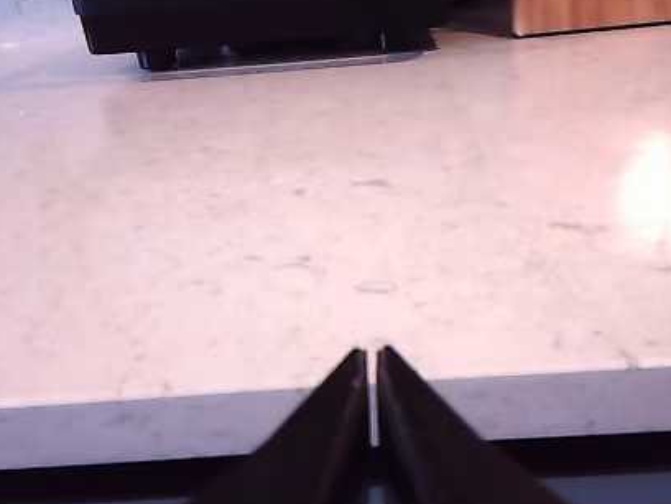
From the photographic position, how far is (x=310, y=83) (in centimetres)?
48.0

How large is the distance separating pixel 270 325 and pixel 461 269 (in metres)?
0.060

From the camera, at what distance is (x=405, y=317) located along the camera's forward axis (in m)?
0.197

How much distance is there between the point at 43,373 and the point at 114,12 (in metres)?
0.407

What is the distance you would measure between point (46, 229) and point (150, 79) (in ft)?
0.917

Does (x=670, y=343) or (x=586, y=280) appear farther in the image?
(x=586, y=280)

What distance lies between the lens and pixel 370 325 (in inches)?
7.67

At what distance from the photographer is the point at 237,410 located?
17.6 cm

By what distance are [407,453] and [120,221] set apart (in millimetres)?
208

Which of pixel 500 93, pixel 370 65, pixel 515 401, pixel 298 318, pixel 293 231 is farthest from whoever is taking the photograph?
pixel 370 65

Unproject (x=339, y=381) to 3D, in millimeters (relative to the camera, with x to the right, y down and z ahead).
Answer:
(1, 20, 117)

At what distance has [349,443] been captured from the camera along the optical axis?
101 millimetres

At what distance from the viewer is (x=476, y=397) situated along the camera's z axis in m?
0.173

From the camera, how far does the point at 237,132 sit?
1.258ft

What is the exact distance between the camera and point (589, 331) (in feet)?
0.601

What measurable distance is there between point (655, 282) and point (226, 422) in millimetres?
120

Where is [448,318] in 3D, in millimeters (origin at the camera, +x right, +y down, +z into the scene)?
(30, 17, 195)

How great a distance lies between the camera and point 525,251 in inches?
8.96

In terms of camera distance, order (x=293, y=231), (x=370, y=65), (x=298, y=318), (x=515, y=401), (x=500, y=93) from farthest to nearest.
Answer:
(x=370, y=65), (x=500, y=93), (x=293, y=231), (x=298, y=318), (x=515, y=401)

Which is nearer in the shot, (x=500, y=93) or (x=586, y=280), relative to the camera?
(x=586, y=280)

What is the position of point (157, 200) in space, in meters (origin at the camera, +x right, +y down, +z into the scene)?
(-0.071, -0.021, 0.299)

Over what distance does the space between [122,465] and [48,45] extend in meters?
0.656

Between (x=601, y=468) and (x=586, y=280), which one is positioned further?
(x=586, y=280)
